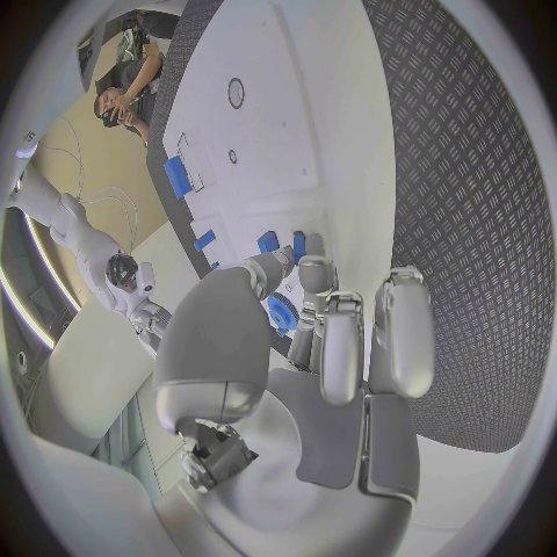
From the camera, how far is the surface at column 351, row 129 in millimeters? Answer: I'd estimate 70mm.
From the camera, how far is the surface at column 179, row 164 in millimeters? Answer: I'd estimate 209mm.
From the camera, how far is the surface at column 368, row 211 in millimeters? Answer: I'd estimate 92mm.
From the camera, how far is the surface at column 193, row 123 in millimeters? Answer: I'd estimate 148mm.
